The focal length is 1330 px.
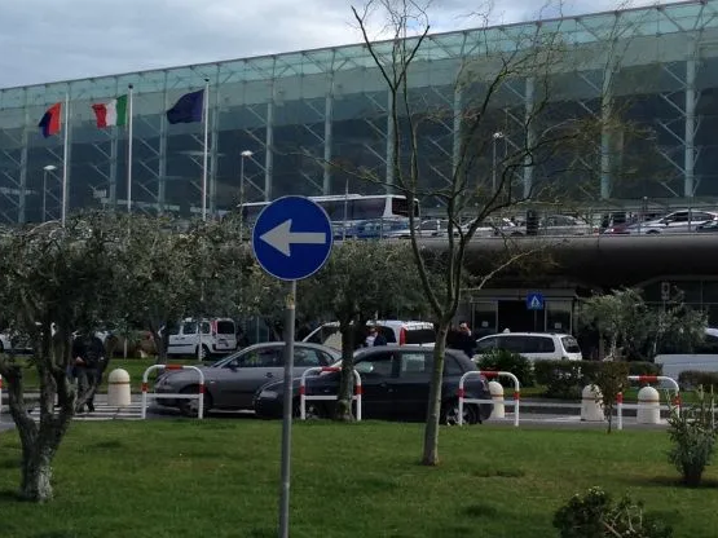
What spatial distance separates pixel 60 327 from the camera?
10.7m

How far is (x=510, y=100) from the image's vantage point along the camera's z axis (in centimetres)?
1972

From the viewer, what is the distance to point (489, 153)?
19059 millimetres

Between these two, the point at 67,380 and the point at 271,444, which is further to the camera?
the point at 271,444

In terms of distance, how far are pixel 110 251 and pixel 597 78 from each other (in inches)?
1111

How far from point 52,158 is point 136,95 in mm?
4959

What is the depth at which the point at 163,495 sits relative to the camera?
36.2ft

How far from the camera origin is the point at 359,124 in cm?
5169

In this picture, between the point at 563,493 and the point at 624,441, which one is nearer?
the point at 563,493

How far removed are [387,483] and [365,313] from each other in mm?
8725

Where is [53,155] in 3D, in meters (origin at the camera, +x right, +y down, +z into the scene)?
(-13.49, -5.00, 58.88)

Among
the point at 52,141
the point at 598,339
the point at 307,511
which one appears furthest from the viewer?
the point at 52,141

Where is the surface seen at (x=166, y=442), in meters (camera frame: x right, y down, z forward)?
(-2.19, 1.98, 15.14)

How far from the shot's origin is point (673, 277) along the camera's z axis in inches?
1744

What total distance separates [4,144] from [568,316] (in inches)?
1109

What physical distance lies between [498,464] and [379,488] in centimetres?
215

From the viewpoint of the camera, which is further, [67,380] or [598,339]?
[598,339]

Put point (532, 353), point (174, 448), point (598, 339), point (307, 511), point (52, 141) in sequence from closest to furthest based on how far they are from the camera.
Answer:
point (307, 511) → point (174, 448) → point (532, 353) → point (598, 339) → point (52, 141)

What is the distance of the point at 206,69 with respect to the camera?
2199 inches

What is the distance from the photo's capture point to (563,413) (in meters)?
25.0

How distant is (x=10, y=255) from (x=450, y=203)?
475cm

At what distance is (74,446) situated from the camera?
14.7 metres

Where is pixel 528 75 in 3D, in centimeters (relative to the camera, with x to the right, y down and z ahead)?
(183, -208, 1439)
